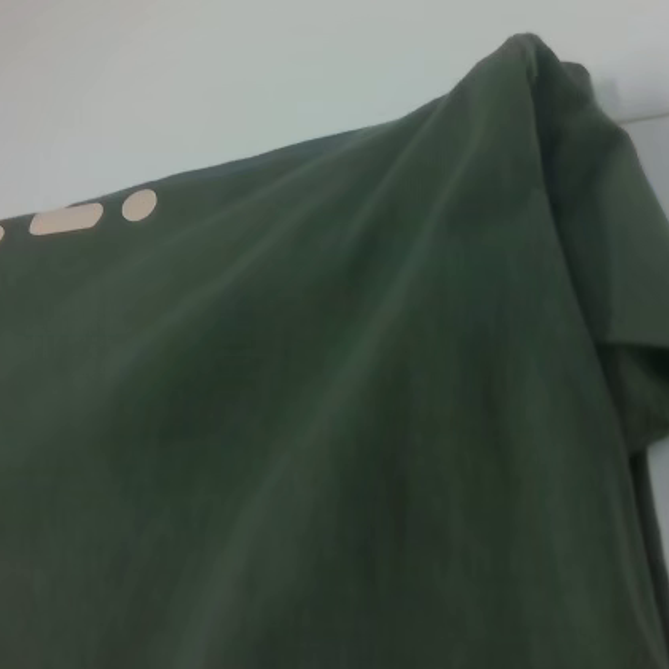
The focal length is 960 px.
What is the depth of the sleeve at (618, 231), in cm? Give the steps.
Physical span ~ 2.8 cm
Edges: (562, 251), (664, 216)
Span in pixels = sqrt((664 - 562)**2 + (251 - 216)**2) = 108 px
Distance from the camera = focal length * physical span / span in pixels = 960 * 2.8 / 108 = 24.9 cm
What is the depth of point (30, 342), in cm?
32.3
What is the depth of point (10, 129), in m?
0.437
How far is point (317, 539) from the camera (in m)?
0.212
